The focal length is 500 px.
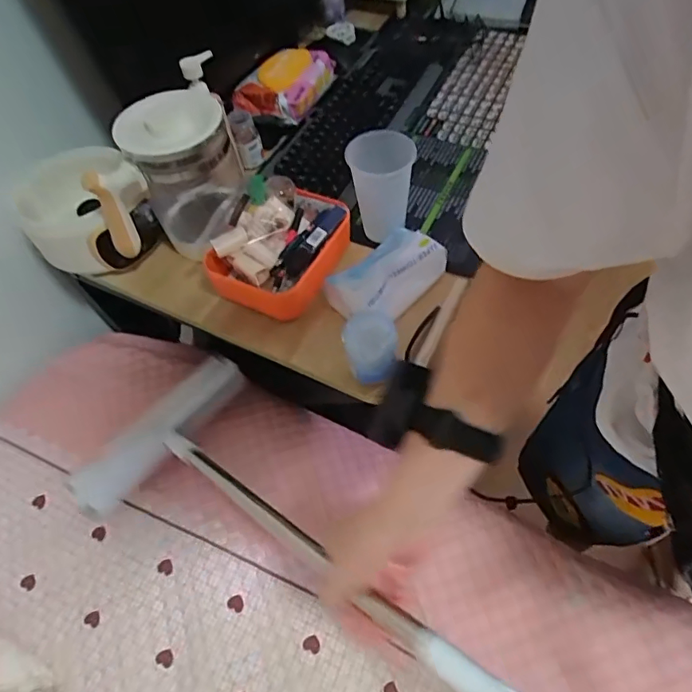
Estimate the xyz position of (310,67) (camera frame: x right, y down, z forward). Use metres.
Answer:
(-0.061, -0.485, 0.843)

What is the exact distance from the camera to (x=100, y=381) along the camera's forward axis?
82.7 cm

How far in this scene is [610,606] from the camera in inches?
23.65

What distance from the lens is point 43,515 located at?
28.16 inches

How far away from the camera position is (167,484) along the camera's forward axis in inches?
27.90

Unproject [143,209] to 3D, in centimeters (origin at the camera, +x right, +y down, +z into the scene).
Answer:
(-28.2, -19.4, 70.6)

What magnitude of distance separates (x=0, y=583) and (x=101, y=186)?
0.51 metres

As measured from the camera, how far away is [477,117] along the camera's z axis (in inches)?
33.23

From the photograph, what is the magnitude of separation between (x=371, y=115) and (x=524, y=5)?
46.9 cm

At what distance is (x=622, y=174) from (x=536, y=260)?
70mm

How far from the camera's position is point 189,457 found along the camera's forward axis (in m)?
0.65

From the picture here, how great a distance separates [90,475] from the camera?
679 millimetres

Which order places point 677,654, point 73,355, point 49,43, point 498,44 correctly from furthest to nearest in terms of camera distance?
point 498,44, point 73,355, point 49,43, point 677,654

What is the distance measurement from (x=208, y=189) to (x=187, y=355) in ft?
1.00

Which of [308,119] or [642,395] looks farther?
[308,119]

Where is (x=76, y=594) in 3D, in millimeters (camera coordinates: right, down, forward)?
(-328, 299, 661)

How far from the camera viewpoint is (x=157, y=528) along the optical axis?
2.266ft

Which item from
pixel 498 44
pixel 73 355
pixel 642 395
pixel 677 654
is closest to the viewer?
pixel 642 395

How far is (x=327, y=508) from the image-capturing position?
67.4 centimetres

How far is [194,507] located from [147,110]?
19.88 inches

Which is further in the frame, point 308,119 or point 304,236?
point 308,119

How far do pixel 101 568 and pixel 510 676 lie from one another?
503 millimetres

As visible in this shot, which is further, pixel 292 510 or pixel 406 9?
pixel 406 9
